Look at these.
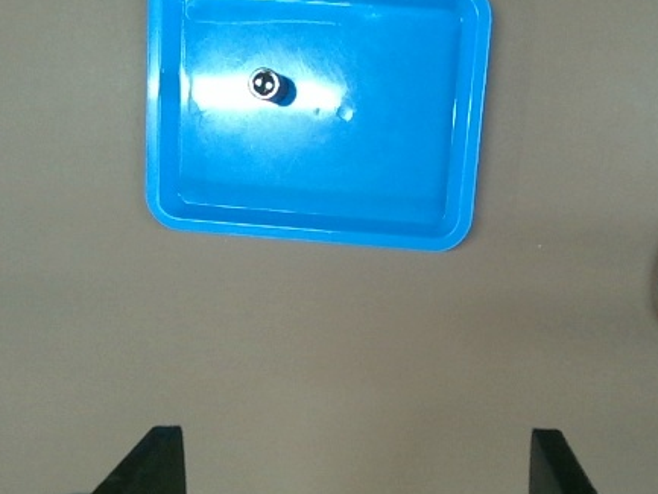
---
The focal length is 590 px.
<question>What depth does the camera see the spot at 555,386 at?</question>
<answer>624 mm</answer>
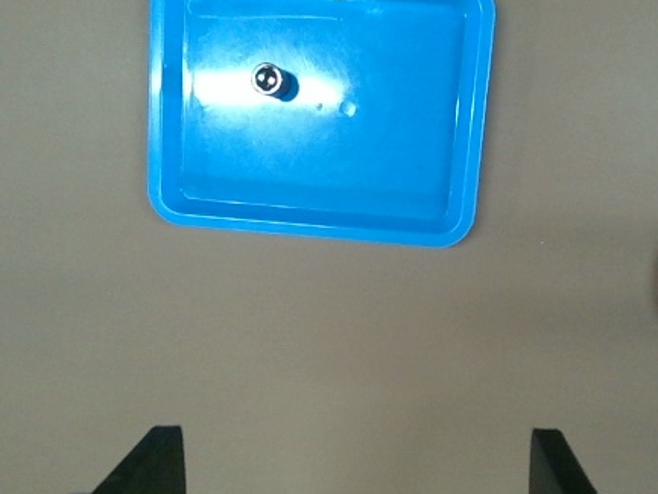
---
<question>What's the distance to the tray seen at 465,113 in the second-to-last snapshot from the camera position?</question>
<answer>572 mm</answer>
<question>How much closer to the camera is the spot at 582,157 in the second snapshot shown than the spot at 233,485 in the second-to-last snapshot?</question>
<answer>115 mm</answer>
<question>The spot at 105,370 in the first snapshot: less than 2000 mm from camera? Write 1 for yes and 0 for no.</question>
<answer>1</answer>
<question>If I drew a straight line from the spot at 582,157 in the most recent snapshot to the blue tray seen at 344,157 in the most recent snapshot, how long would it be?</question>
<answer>246 mm</answer>
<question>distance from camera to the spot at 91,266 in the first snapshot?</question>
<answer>669 mm</answer>
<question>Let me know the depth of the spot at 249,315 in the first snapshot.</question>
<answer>655 mm</answer>
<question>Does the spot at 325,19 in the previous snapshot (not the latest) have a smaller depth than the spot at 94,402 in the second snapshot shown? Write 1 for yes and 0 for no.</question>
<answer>1</answer>
